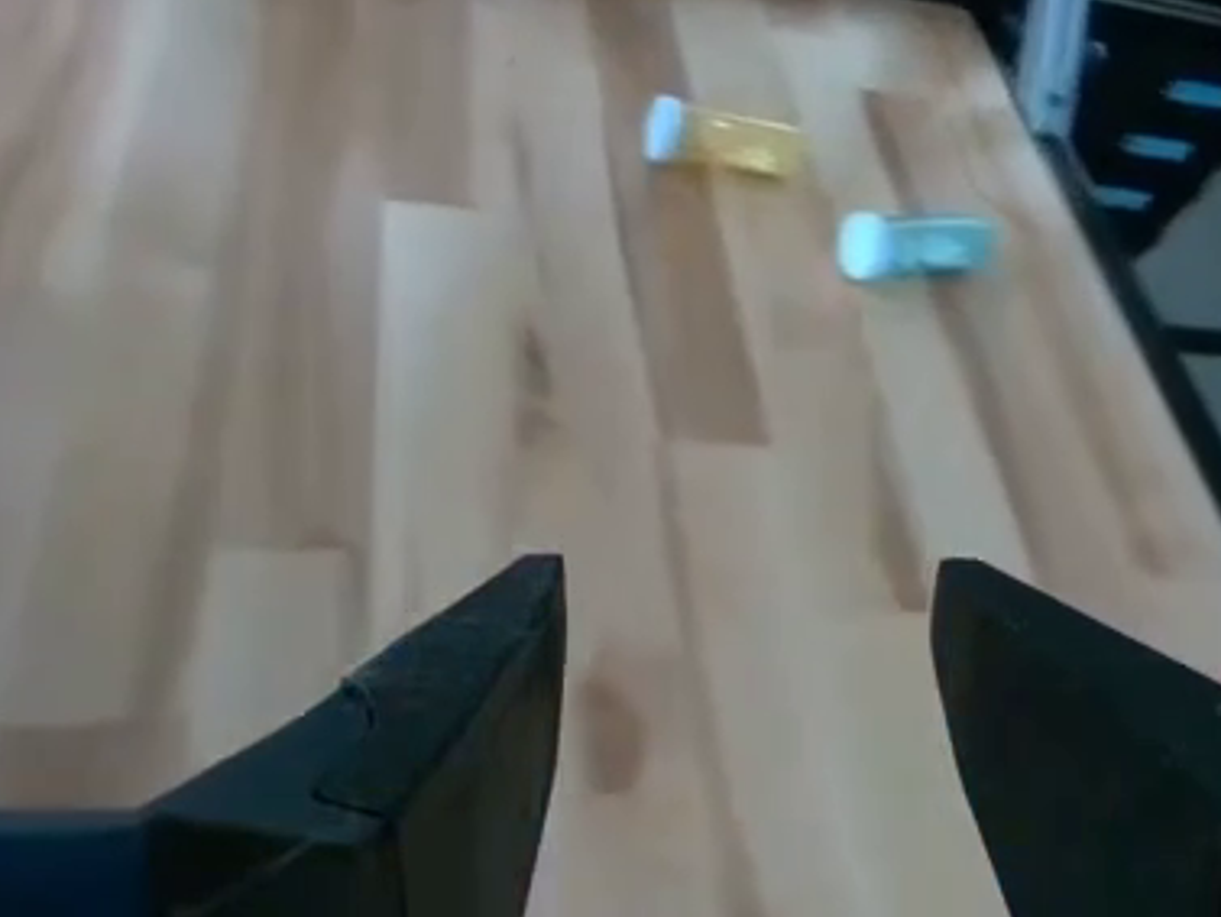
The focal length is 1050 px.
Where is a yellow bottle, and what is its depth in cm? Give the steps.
Pixel: (691, 137)
Endpoints: (645, 127), (803, 145)
Apparent span = √((803 - 645)² + (145 - 127)²) = 159 px
True span ≈ 6.9 cm
Distance from the camera = focal length × true span / apparent span = 1050 × 6.9 / 159 = 45.6 cm
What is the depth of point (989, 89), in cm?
53.6
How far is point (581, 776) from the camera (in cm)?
27.9
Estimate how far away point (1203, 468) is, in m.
0.415
